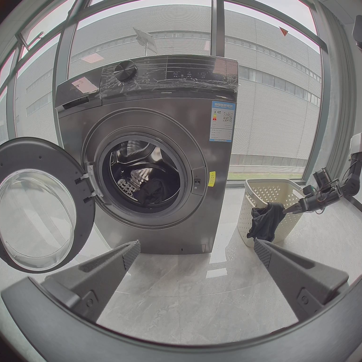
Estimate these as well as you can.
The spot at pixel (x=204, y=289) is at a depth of 44 centimetres.
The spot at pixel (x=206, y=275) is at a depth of 50 centimetres.
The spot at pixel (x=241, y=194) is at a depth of 111 centimetres.
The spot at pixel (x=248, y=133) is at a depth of 101 centimetres.
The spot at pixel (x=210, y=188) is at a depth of 40 centimetres.
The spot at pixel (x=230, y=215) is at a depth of 87 centimetres.
